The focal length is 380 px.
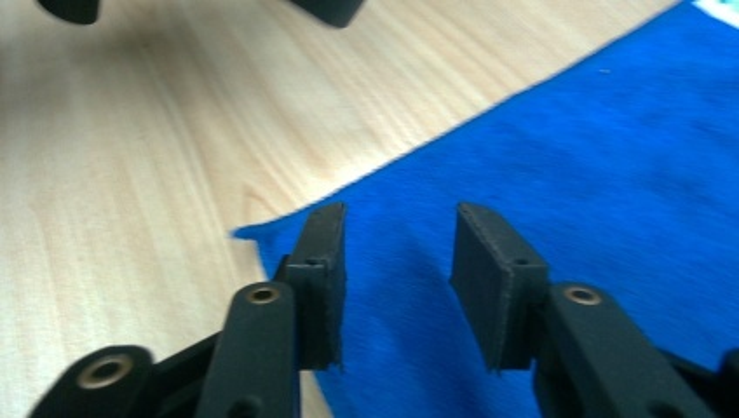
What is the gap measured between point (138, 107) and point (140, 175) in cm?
4.1

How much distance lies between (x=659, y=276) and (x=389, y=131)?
4.39 inches

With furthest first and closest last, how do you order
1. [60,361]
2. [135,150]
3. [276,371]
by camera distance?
1. [135,150]
2. [60,361]
3. [276,371]

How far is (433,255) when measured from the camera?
0.440ft

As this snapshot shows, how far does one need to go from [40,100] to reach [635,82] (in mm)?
281

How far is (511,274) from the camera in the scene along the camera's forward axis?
7.0 cm

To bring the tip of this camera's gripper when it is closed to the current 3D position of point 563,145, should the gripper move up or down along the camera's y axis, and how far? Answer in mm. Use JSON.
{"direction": "up", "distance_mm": 32}

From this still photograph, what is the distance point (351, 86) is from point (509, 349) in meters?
0.14

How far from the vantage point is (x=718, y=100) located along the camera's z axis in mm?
163

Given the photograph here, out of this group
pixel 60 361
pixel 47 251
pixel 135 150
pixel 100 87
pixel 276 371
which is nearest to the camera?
pixel 276 371

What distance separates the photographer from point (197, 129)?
0.17 m

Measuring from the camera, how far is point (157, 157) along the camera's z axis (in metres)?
0.16

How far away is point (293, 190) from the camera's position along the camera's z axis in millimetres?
151

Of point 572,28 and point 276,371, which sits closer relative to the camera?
point 276,371

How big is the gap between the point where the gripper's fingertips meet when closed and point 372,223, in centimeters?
3.0

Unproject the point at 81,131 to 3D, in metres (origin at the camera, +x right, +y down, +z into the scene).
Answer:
(-0.132, -0.035, 0.172)

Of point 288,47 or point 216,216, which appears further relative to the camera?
point 288,47

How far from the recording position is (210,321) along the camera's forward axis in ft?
0.42

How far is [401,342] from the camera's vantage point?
0.394 ft

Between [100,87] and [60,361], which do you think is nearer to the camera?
[60,361]

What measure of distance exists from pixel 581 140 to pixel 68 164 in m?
0.22

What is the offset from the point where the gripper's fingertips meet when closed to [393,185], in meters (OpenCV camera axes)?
(0.001, -0.016, 0.037)

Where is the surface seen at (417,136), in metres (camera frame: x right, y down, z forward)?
(0.021, -0.031, 0.162)

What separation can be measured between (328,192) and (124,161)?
9.2 centimetres

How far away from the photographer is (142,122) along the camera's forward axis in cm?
17.4

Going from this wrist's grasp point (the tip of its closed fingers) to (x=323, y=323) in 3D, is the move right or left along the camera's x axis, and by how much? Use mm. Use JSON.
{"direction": "left", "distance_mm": 18}

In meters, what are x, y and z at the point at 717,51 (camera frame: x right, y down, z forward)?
(0.163, -0.074, 0.177)
